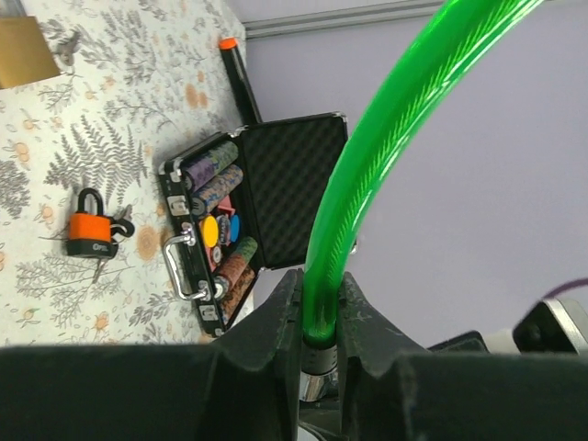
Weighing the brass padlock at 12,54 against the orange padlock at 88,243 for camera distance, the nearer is the brass padlock.
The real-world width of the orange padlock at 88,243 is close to 3.9cm.
